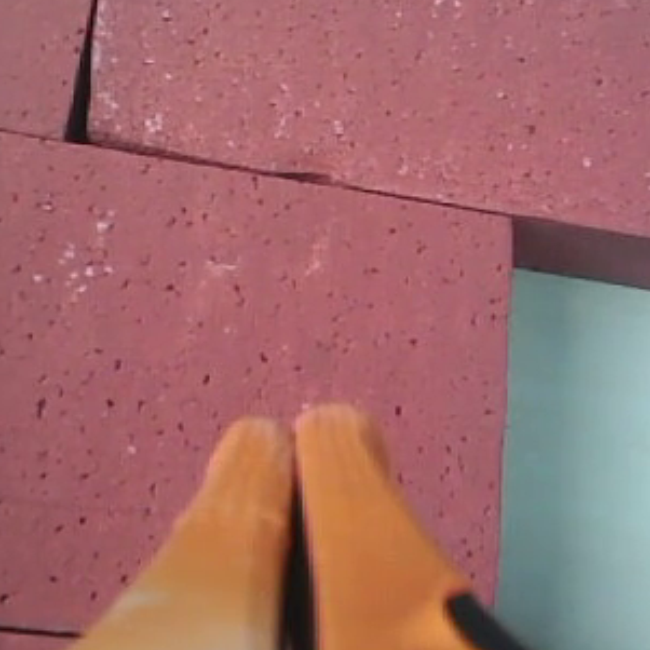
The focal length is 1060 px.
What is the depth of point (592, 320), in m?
0.352
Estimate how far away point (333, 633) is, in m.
0.075
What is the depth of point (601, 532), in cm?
33.2
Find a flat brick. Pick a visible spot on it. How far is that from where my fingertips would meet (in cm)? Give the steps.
Where the fingertips would meet: pixel (301, 494), depth ≈ 12.0 cm
Flat brick: pixel (52, 327), depth ≈ 26.9 cm
Forward = object depth - fingertip depth = 26.9 - 12.0 = 14.9 cm
Right of the fingertips ≈ -6.3 cm
Down from the fingertips ≈ -0.3 cm
Distance = √(forward² + right² + down²) = √(14.9² + (-6.3)² + (-0.3)²) = 16.2 cm
